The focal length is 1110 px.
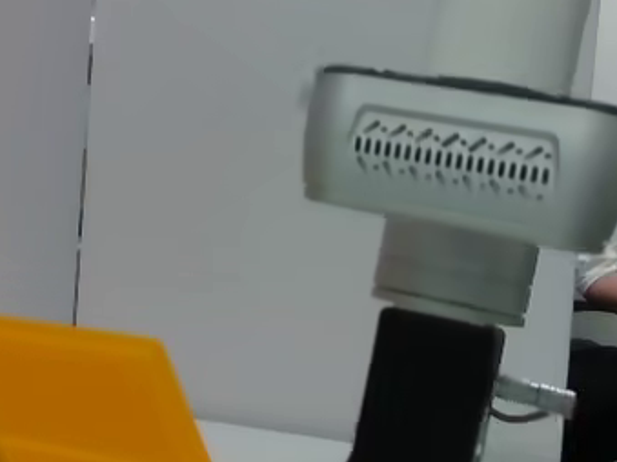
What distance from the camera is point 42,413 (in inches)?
21.53

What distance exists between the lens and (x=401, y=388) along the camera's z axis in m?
0.409

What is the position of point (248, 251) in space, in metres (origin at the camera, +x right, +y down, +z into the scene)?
(-0.047, 0.016, 0.866)

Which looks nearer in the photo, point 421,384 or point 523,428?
point 421,384

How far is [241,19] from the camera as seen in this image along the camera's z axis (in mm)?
854

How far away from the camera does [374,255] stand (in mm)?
841

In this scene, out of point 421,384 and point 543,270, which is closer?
point 421,384

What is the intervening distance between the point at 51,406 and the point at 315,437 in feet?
1.119

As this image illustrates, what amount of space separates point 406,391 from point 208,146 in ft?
1.607

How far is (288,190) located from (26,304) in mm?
219

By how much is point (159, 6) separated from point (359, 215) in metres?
0.229

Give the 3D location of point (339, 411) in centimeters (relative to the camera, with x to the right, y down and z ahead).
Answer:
(2.4, 14.0, 85.5)

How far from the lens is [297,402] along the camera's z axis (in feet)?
2.830

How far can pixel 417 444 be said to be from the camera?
1.341 ft

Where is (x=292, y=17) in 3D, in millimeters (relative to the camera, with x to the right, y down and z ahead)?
(-13, -163, 844)

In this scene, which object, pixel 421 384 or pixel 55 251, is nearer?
pixel 421 384

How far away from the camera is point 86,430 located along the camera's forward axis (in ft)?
1.766

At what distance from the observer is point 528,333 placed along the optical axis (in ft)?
2.676

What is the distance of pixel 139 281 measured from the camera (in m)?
0.891

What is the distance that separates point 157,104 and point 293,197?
0.439 feet

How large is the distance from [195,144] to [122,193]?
0.243 ft
